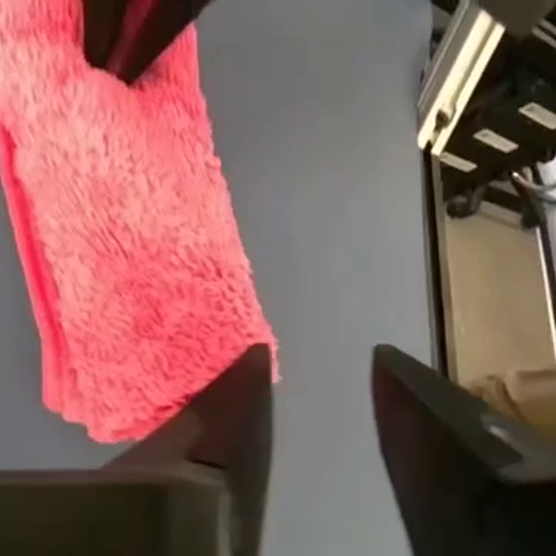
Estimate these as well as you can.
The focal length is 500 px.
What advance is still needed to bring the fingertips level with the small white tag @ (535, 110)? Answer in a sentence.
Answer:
Looking down the gripper's axis, the fingertips are behind the small white tag @ (535, 110) by 34 cm.
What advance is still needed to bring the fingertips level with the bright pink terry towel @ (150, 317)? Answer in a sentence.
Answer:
Looking down the gripper's axis, the fingertips are behind the bright pink terry towel by 5 cm.
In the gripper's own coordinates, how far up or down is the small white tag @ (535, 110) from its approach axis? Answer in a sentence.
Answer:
From the hand camera's perspective, the small white tag @ (535, 110) is offset from the gripper centerline by 5 cm up.
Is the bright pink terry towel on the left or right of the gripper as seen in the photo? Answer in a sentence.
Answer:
The lateral correction needed for the bright pink terry towel is to the left.
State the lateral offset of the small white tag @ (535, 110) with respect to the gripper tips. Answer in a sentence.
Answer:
The left/right displacement of the small white tag @ (535, 110) relative to the tool tip is 20 cm to the right.
